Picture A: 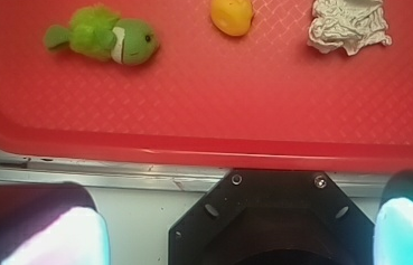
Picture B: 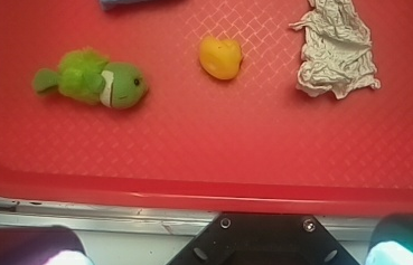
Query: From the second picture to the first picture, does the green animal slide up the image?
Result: yes
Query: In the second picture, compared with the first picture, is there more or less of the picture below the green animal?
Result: less
